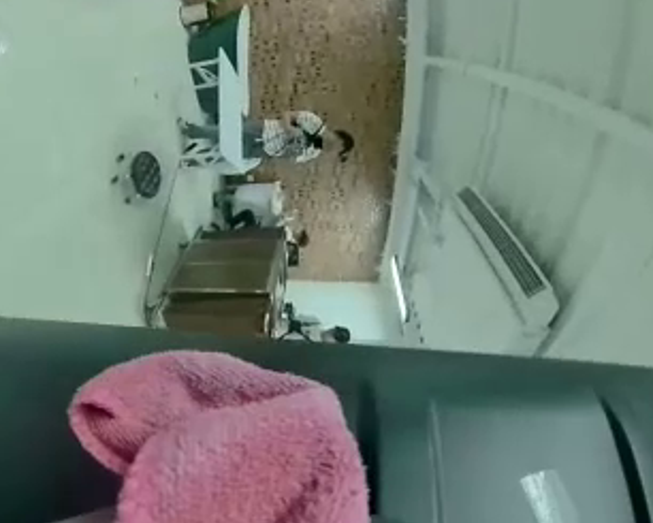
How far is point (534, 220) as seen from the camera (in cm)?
213.4

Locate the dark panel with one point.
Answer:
[511, 438]

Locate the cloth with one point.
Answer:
(220,511)

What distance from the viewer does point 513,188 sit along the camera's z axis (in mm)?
2405

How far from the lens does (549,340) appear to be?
1.828 m

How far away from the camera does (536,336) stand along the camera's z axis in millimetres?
1828
